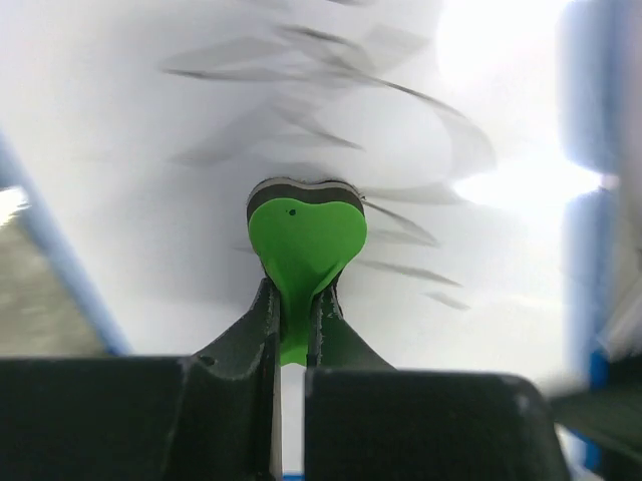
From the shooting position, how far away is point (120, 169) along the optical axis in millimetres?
153

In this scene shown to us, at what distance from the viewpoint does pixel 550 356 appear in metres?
0.159

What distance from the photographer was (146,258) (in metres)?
0.170

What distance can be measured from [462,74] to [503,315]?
0.301 feet

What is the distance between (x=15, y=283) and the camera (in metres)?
0.185

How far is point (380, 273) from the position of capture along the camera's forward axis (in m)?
0.151

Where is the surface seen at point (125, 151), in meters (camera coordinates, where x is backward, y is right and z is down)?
(-0.149, -0.074, -0.035)

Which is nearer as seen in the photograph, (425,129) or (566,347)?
(425,129)

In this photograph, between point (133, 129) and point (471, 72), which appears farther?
point (133, 129)

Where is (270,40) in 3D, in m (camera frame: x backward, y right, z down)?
(-0.124, -0.016, -0.064)

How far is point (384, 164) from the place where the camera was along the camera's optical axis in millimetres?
135

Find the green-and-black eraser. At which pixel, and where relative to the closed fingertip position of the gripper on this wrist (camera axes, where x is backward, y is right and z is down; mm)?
(305, 232), offset (33, 2, -21)

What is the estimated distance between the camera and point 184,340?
18.6 centimetres

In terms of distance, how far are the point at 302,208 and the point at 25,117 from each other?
11.4 cm

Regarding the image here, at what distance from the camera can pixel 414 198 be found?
0.139 metres

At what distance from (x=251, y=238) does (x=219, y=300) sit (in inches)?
2.64

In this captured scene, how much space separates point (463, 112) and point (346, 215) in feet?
0.174

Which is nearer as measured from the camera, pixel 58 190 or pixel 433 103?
pixel 433 103
